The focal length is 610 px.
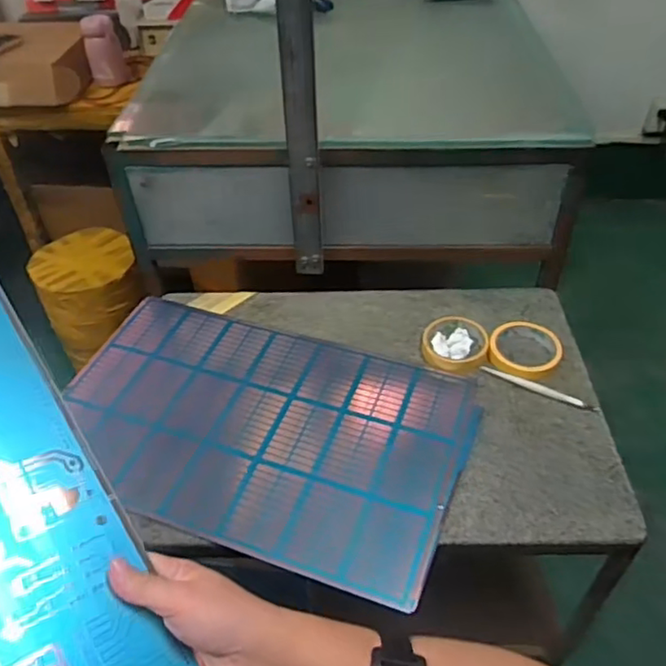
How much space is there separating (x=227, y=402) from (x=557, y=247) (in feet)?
1.673

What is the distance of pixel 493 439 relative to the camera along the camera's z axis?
2.435 feet

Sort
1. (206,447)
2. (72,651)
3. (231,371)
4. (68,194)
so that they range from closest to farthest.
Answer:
1. (72,651)
2. (206,447)
3. (231,371)
4. (68,194)

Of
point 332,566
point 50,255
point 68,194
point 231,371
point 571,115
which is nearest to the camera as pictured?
point 332,566

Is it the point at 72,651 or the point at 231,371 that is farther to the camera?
the point at 231,371

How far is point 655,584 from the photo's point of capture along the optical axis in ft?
4.038

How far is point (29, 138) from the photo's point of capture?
142.3 centimetres

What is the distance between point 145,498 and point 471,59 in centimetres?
87.5

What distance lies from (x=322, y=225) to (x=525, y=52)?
0.470 meters

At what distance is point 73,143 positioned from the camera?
4.781 feet

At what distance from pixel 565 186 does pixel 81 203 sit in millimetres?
1184

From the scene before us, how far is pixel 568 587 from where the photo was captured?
42.68 inches

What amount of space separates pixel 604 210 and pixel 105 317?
153.4cm

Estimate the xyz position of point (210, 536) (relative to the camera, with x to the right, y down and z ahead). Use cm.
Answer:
(-13.2, 22.0, 66.2)

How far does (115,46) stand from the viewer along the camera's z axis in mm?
1280

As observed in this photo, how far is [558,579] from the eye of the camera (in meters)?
1.094

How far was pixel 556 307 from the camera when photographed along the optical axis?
90.2cm

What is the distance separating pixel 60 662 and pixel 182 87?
2.812ft

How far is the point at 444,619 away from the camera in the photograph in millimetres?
953

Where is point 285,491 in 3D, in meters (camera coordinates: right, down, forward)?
(-0.054, 0.180, 0.699)

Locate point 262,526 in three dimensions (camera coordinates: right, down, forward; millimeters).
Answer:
(-77, 211, 669)

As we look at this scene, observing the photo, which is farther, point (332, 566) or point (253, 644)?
point (332, 566)

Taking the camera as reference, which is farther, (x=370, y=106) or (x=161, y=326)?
(x=370, y=106)
